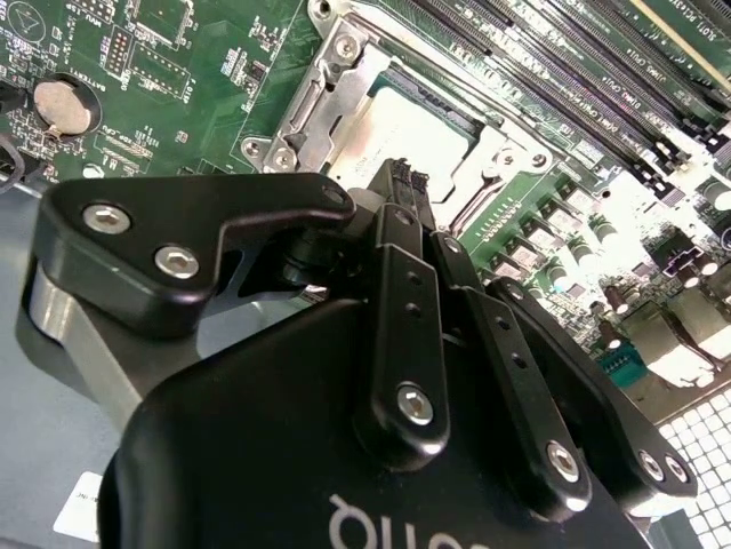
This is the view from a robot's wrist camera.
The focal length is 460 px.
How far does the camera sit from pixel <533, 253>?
About 7.5 inches.
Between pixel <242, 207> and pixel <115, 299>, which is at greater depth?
Pixel <242, 207>.
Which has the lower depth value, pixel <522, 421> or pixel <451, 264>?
Pixel <522, 421>.
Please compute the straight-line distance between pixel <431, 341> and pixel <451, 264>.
About 1.7 inches.
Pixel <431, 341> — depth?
About 3.3 inches.
